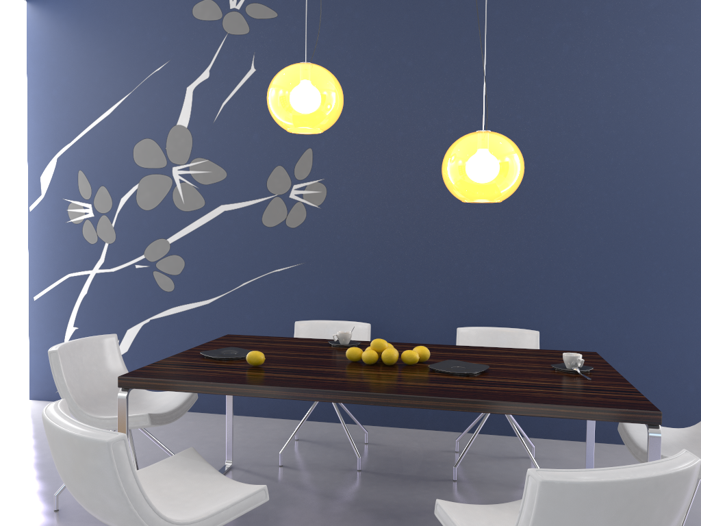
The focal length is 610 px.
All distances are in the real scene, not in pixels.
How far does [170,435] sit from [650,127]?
149 inches

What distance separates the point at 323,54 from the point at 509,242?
1880 mm

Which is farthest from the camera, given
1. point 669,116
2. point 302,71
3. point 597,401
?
point 669,116

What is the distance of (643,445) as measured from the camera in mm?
2630

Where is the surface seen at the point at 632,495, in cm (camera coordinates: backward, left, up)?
(-144, -67, -55)

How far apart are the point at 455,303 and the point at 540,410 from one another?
2122 mm

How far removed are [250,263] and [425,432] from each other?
69.5 inches

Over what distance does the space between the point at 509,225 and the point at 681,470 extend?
9.11 ft

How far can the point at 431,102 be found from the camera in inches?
166

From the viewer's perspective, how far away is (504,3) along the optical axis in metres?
4.11

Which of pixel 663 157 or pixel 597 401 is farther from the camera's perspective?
pixel 663 157

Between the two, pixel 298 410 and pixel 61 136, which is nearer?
pixel 298 410

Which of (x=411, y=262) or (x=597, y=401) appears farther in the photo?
(x=411, y=262)

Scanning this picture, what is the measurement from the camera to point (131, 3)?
465 centimetres

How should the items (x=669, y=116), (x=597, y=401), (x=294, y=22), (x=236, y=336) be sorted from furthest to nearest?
(x=294, y=22)
(x=669, y=116)
(x=236, y=336)
(x=597, y=401)

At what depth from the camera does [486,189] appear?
2564 millimetres

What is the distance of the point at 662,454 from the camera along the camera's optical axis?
97.4 inches

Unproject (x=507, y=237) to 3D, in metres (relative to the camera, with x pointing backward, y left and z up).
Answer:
(-4.16, -1.08, 0.18)

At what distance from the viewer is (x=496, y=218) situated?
417 centimetres

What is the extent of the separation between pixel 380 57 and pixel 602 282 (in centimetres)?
217

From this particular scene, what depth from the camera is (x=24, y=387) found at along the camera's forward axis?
5.31m

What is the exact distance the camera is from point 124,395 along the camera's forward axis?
246 centimetres

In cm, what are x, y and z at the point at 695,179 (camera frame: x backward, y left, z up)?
(-391, -223, 54)
